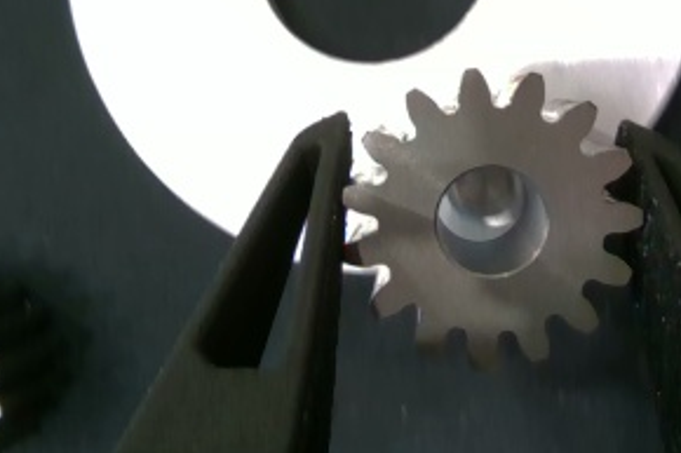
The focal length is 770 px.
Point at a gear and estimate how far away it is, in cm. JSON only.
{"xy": [477, 268], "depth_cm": 10.8}
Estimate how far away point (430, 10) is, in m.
0.167
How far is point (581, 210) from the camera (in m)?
0.106
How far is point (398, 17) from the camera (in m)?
0.167
